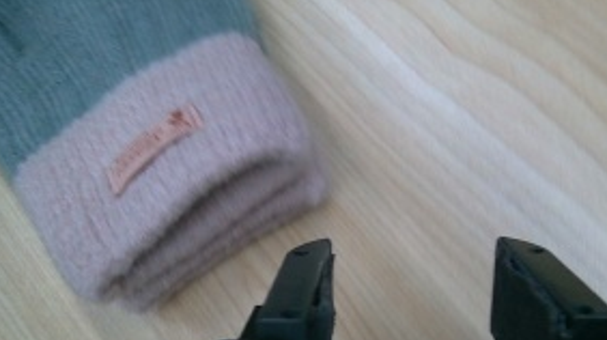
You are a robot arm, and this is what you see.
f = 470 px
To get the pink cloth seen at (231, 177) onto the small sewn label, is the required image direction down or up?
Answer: up
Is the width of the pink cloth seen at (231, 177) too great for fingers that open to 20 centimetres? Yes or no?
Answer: no
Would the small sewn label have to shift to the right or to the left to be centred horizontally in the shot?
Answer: right
